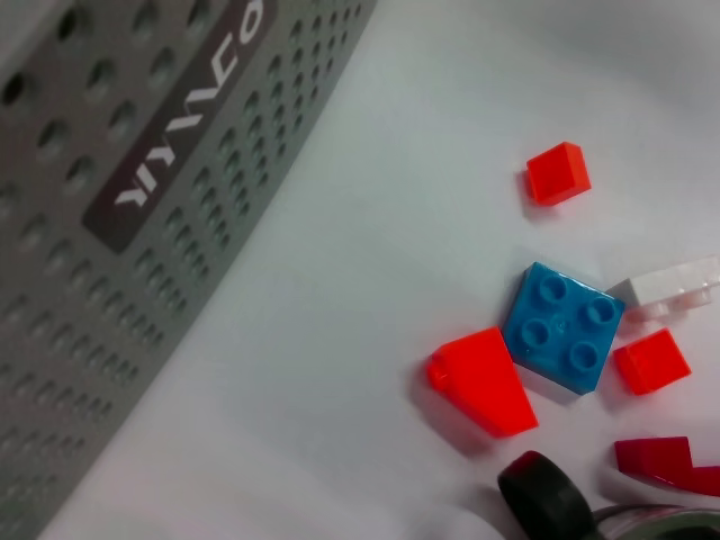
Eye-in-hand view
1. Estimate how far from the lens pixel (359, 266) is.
Close to 225 mm.
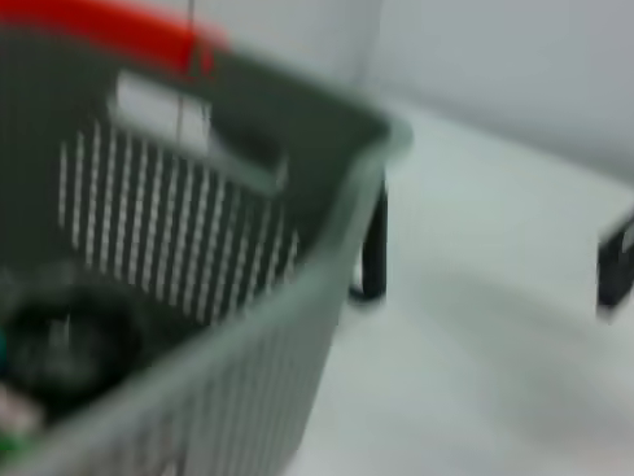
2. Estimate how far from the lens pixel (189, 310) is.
Close to 454 mm.
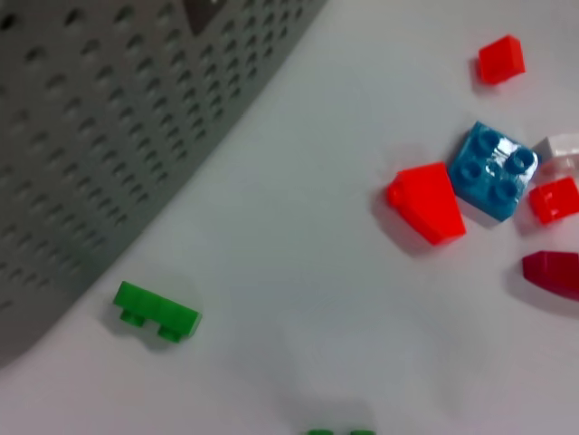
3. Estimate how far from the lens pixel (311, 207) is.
Close to 236 mm.
